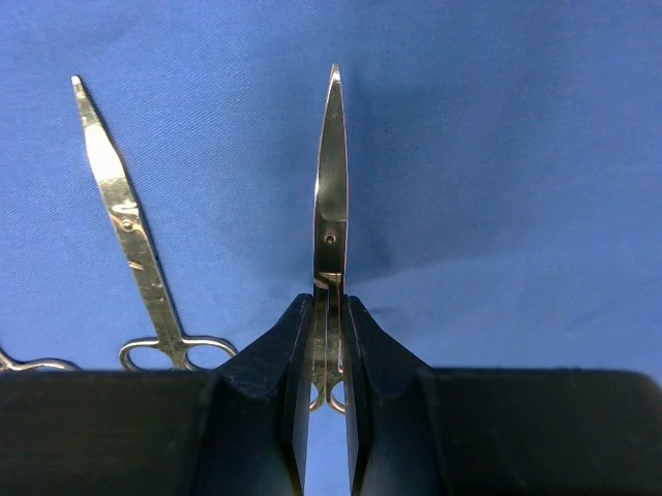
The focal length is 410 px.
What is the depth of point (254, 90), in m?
0.12
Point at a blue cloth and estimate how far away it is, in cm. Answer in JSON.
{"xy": [504, 119], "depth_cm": 12.5}
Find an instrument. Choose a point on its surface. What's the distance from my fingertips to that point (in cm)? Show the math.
Where the fingertips would meet: at (320, 298), depth ≈ 14.9 cm
Instrument: at (329, 231), depth ≈ 13.1 cm
Ahead = object depth - fingertip depth = 13.1 - 14.9 = -1.8 cm
Right of the fingertips ≈ 0.3 cm
Down from the fingertips ≈ -2.3 cm
Total distance = sqrt(ahead^2 + right^2 + down^2) = sqrt((-1.8)^2 + 0.3^2 + (-2.3)^2) = 2.9 cm
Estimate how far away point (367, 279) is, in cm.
16.2
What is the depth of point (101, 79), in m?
0.11
